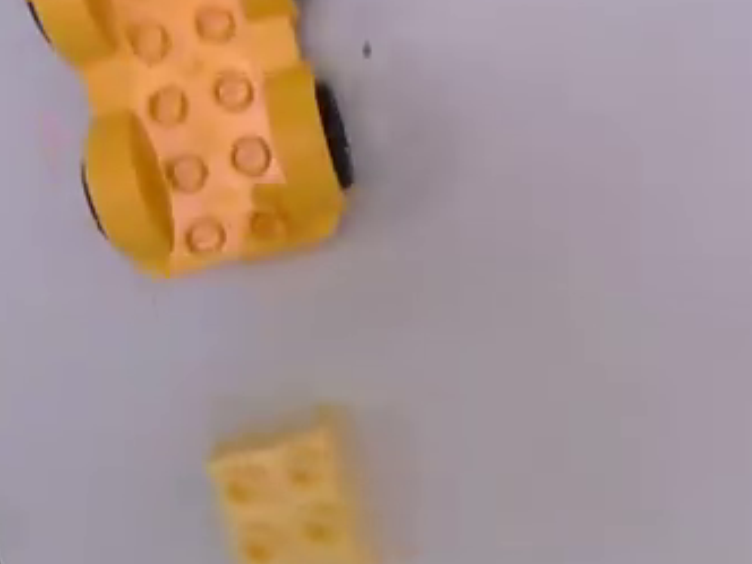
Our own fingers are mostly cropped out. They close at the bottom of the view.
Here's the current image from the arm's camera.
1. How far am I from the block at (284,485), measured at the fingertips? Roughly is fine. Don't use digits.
fourteen centimetres
